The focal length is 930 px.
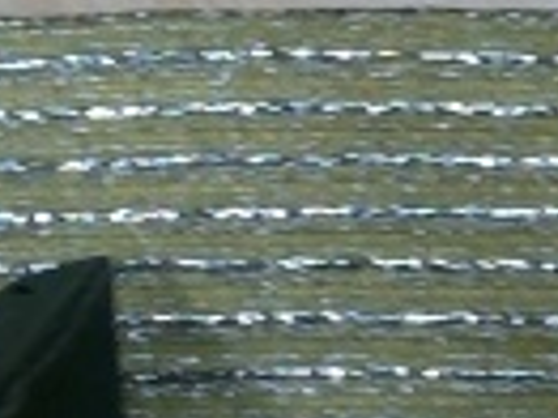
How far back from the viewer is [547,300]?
0.117 m

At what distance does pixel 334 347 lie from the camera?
11.9 cm

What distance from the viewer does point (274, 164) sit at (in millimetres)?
126

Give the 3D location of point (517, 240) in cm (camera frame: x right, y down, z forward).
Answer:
(3.2, 0.4, 12.0)

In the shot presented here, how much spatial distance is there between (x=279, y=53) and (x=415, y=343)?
0.145 ft

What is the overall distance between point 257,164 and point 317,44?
19 millimetres

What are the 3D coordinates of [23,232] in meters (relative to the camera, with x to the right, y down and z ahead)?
(-0.034, 0.003, 0.127)

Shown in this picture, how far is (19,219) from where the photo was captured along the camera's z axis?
0.420 ft

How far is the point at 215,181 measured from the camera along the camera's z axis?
0.126 meters

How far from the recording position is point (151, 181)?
0.418 feet

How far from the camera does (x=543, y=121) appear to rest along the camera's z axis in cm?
12.3

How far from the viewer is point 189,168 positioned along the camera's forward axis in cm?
12.7

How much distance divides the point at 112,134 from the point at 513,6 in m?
0.058

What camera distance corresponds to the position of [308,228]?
123 millimetres

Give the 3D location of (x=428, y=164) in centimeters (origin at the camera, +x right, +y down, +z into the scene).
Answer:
(2.0, -0.6, 12.4)

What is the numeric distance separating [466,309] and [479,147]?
0.072 ft
